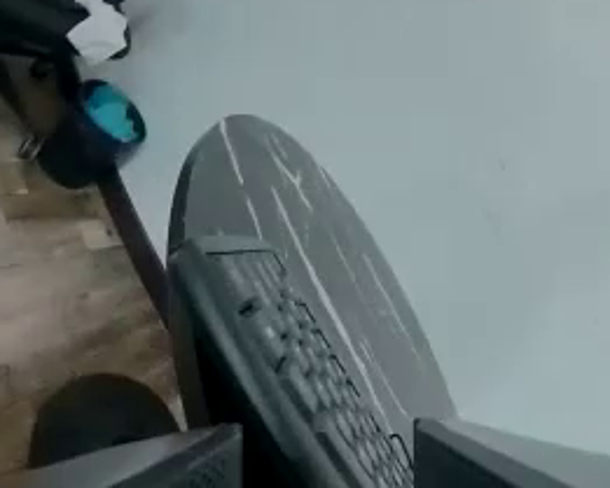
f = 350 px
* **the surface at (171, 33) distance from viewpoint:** 96.0 cm
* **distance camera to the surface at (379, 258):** 77.5 cm
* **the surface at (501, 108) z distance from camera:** 74.7 cm
